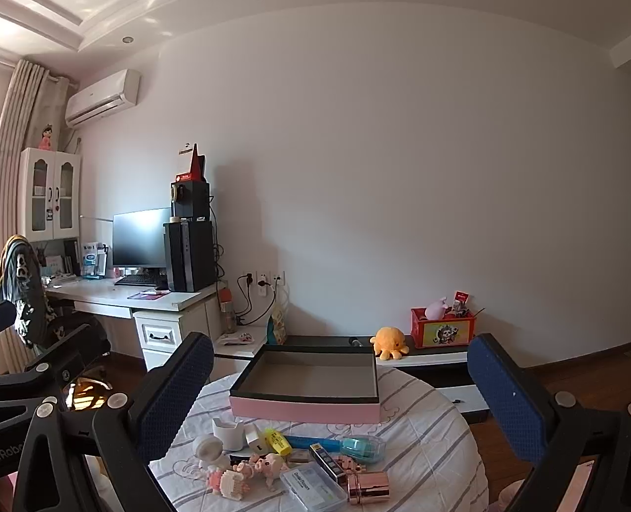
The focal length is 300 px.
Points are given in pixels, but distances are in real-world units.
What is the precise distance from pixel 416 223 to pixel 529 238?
76.8 centimetres

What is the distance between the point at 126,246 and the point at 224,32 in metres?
1.66

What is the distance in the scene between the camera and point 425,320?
1480 mm

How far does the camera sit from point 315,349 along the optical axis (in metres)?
0.74

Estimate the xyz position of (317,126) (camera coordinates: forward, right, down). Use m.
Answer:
(1.685, 0.003, -0.761)

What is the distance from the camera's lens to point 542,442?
0.05 meters

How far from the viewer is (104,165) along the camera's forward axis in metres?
1.94

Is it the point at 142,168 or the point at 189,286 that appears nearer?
the point at 189,286

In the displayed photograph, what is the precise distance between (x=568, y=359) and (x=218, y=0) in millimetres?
3537

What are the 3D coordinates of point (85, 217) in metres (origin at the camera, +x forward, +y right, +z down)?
(2.010, -1.948, -0.307)

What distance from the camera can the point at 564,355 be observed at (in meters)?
1.56

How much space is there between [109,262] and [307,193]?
161.3 centimetres

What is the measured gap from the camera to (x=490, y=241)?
5.231 ft

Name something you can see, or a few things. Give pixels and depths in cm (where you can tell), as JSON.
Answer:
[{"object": "yellow highlighter", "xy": [279, 442], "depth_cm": 40.8}, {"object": "clear plastic case", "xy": [314, 490]}, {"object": "rose-gold cylinder", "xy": [369, 488], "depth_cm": 29.9}, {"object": "white cup", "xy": [228, 433], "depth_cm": 42.2}, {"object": "orange plush", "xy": [390, 342], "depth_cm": 142.5}, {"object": "striped white cloth", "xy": [423, 494], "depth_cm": 30.0}]

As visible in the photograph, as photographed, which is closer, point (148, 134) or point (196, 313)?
point (196, 313)

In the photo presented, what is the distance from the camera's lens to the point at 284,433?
478mm

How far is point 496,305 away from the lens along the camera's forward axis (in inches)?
63.74
